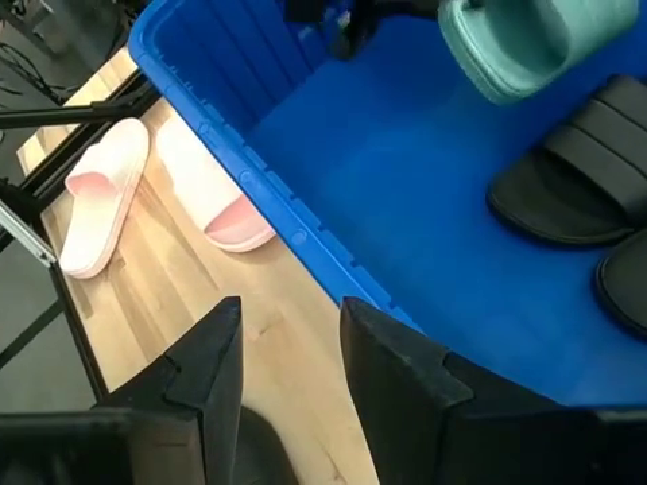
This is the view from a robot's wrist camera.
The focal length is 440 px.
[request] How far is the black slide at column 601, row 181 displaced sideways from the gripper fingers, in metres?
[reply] right: 0.247m
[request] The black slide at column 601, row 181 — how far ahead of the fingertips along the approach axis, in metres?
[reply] approx. 0.229m
